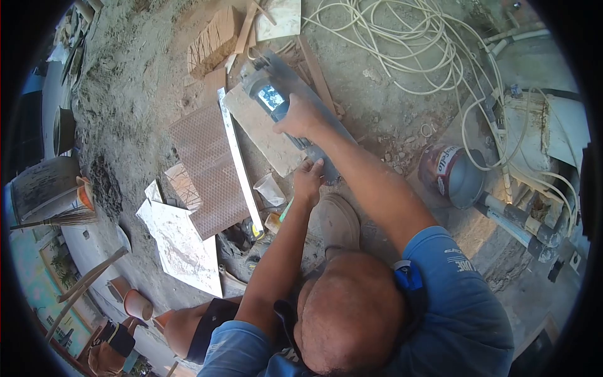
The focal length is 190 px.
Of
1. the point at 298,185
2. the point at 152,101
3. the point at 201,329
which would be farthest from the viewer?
the point at 152,101

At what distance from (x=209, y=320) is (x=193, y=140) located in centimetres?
51.2

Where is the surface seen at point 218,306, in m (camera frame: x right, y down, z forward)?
(-0.182, 0.251, 0.343)

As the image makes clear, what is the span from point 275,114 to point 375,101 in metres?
0.288

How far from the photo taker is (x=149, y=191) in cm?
70.6

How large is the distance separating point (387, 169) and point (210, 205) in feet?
1.720

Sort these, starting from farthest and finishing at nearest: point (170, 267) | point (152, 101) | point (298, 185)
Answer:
point (170, 267), point (152, 101), point (298, 185)

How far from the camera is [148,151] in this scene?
2.208 ft

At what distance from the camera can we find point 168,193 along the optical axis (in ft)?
2.275

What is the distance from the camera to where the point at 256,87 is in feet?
1.219

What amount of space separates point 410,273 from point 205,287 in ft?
2.847

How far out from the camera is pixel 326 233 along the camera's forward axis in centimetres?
54.2

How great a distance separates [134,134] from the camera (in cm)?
67.9

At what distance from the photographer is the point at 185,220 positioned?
67.6 centimetres

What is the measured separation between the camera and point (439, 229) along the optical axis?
21.3 cm

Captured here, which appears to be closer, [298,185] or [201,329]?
[201,329]

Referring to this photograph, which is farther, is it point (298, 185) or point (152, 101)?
point (152, 101)

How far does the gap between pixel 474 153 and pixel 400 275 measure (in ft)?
1.181

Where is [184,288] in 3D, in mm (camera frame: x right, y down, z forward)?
(-635, 521, 809)

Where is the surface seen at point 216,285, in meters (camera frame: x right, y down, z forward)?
(-0.370, 0.403, 0.710)

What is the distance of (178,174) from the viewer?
1.878 ft

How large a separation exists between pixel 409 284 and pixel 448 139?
488 millimetres
